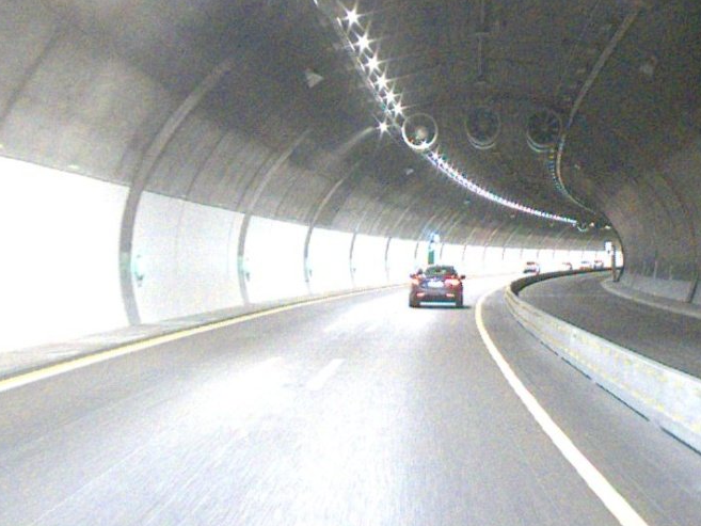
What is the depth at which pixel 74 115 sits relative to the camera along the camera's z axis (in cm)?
3096

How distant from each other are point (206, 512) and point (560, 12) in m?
37.8

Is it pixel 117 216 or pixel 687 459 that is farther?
pixel 117 216

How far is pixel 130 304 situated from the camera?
39737 millimetres

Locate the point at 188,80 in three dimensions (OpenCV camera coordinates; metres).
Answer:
(-3.52, -3.78, 37.61)

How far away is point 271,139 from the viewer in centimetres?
5510

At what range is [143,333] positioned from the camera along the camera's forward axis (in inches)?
1349

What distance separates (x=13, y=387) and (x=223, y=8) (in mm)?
15383

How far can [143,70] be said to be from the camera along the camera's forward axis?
109 ft

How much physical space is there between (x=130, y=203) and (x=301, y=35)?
256 inches

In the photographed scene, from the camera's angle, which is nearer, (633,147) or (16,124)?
(16,124)

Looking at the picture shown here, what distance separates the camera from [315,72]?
48820mm

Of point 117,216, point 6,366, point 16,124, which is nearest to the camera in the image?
point 6,366

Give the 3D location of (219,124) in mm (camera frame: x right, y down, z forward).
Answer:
(-3415, -3438, 45046)

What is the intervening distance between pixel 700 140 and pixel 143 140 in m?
23.3

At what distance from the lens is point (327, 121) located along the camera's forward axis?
201 ft

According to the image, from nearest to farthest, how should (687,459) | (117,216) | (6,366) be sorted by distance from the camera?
(687,459)
(6,366)
(117,216)

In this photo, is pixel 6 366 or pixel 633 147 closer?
pixel 6 366

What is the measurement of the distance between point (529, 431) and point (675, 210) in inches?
2328

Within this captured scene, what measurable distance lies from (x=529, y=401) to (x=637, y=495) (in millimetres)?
7569

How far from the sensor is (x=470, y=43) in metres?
55.1

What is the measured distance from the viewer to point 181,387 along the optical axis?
20.6 m

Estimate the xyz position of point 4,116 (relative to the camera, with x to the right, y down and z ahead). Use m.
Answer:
(-5.32, -2.14, 26.83)
